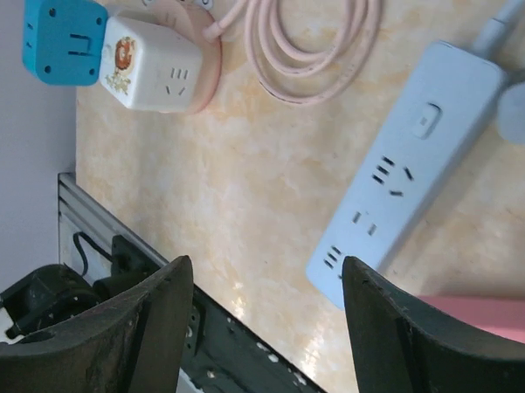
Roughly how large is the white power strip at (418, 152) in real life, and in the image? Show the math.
Real size ≈ 17.1 cm
Edges: (333, 302), (474, 55)
Size in the image = √((474 - 333)² + (302 - 55)²) = 284 px
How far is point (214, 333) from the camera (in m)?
0.409
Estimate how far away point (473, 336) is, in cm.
7.6
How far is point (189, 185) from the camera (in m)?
0.401
